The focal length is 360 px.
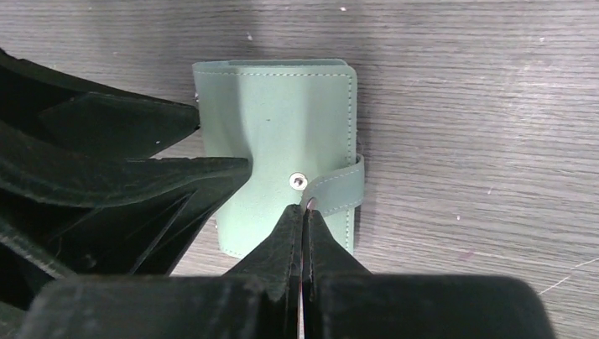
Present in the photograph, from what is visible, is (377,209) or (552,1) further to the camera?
(377,209)

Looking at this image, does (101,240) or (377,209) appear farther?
(377,209)

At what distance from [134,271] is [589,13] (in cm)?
19.1

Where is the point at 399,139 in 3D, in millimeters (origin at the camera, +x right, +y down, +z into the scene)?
(47, -14, 169)

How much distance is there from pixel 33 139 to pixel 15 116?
0.157 feet

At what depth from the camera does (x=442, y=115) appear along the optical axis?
0.522 ft

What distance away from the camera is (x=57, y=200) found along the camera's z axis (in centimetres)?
8.6

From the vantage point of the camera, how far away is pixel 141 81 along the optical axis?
0.196 metres

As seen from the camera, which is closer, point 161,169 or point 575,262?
point 161,169

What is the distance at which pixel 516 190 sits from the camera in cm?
16.2

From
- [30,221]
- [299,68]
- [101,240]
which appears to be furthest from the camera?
[299,68]

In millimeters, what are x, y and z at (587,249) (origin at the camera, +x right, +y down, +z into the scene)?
(135, 38, 164)

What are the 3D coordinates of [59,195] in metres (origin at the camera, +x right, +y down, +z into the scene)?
(-0.056, 0.006, 0.085)

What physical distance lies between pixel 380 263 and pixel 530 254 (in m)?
0.074

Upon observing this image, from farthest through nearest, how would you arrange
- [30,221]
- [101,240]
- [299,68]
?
[299,68], [101,240], [30,221]

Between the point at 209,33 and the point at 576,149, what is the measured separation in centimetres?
17.2

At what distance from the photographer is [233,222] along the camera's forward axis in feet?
0.639

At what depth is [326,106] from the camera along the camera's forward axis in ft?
0.503

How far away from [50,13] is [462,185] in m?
0.229

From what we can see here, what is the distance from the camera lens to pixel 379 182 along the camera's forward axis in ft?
0.591

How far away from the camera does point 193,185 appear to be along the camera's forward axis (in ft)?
0.482

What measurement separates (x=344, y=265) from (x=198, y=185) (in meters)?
0.084

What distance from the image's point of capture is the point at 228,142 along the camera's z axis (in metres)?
0.176
